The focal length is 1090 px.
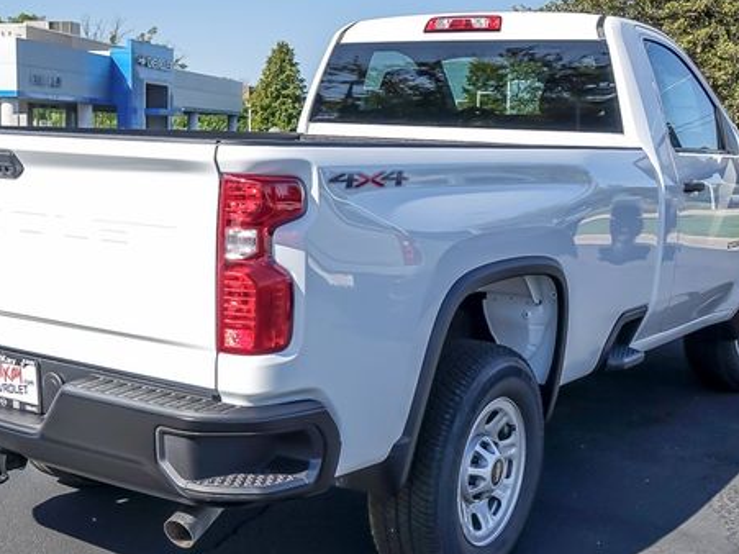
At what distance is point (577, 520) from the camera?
4.74 metres

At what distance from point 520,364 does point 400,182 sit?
0.97m

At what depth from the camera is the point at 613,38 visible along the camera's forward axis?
17.8 feet

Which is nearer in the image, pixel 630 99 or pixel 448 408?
pixel 448 408

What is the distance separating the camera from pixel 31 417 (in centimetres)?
334

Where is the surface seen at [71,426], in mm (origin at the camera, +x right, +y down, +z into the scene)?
(-877, 440, 3156)

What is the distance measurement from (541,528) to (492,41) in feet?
8.44

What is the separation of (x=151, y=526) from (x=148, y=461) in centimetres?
156

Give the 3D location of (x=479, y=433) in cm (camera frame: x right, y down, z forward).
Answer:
(39, 56, 393)

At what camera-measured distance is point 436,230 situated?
11.5 ft

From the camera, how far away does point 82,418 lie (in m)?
3.12

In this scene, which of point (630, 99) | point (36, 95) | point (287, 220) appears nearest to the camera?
point (287, 220)

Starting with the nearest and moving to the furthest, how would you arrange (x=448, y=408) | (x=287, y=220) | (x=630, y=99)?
(x=287, y=220)
(x=448, y=408)
(x=630, y=99)

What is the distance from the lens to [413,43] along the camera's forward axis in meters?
5.99

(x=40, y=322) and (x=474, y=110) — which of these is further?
(x=474, y=110)

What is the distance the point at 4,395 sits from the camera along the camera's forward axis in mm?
3432

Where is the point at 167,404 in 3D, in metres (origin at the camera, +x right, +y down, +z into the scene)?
(-0.56, 0.35, 3.01)

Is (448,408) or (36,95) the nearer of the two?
(448,408)

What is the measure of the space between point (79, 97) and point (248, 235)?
129 feet

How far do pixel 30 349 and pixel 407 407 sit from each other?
1.20m

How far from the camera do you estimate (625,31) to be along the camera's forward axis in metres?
5.48

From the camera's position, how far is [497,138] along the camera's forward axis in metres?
5.67

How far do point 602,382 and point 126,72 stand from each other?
37786 mm
